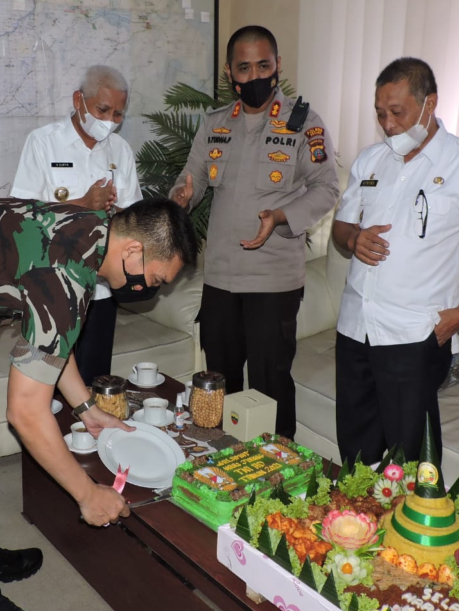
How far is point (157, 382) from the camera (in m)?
2.479
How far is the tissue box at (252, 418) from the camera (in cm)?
202.9
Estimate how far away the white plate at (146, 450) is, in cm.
193.5
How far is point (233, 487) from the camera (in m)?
1.672
